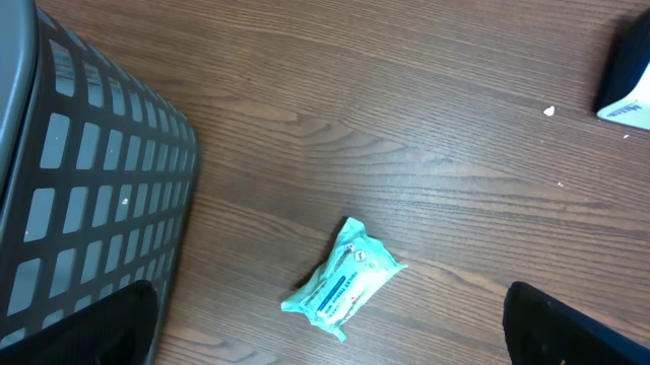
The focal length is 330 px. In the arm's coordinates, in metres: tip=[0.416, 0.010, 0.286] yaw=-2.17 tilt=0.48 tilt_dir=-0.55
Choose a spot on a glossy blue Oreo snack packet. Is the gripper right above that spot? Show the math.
Glossy blue Oreo snack packet: pixel (360, 267)
Where the gripper would land: (330, 217)
Error right in the picture ≈ 0.032 m
Error up in the picture ≈ -0.050 m
Picture right, in the arm's axes = (cos(yaw), sin(yaw)) = (cos(-2.17), sin(-2.17)) = (-0.564, -0.826)
Picture up, in the arm's axes = (-sin(yaw), cos(yaw)) = (0.826, -0.564)
Move = error right × picture right + error up × picture up = 0.032 × (-0.564, -0.826) + (-0.050) × (0.826, -0.564) = (-0.059, 0.002) m
Goal = tip + move = (0.416, 0.010) + (-0.059, 0.002) = (0.357, 0.012) m
Length of the move = √((-0.059)² + 0.002²) = 0.059 m
Lined up (within 0.02 m)? 0.059 ≥ 0.02, so no
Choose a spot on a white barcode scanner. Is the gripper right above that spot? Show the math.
White barcode scanner: pixel (624, 107)
Where the gripper would land: (330, 217)
Error right in the picture ≈ 0.298 m
Error up in the picture ≈ 0.120 m
Picture right, in the arm's axes = (cos(yaw), sin(yaw)) = (cos(-2.17), sin(-2.17)) = (-0.564, -0.826)
Picture up, in the arm's axes = (-sin(yaw), cos(yaw)) = (0.826, -0.564)
Move = error right × picture right + error up × picture up = 0.298 × (-0.564, -0.826) + 0.120 × (0.826, -0.564) = (-0.069, -0.314) m
Goal = tip + move = (0.416, 0.010) + (-0.069, -0.314) = (0.347, -0.304) m
Length of the move = √((-0.069)² + (-0.314)²) = 0.321 m
Lined up (within 0.02 m)? 0.321 ≥ 0.02, so no
